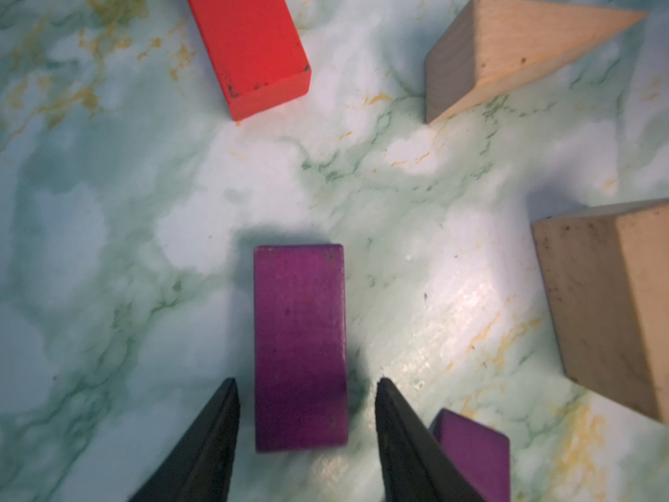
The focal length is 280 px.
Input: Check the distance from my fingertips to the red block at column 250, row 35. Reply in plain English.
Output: The distance separating the red block at column 250, row 35 from the fingertips is 0.110 m.
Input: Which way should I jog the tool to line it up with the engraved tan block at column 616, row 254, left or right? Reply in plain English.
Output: Measured against the claw, the engraved tan block at column 616, row 254 lies right.
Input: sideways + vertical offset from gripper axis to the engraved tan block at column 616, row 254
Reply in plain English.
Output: To line the gripper up with the engraved tan block at column 616, row 254 in its own frame, it should move 0.098 m right and 0.042 m up.
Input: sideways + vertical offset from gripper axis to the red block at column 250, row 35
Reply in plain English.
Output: Aligning the claw with the red block at column 250, row 35 in the tool frame takes 0.017 m left and 0.099 m up.
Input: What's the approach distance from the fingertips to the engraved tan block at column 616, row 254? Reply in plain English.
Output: The engraved tan block at column 616, row 254 lies ahead of the gripper tips, along the gripper axis, by 0.013 m.
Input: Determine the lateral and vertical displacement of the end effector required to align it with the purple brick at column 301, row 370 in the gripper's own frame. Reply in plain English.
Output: Lining up the fingers on the purple brick at column 301, row 370 means moving them 0.000 m left and 0.011 m up.
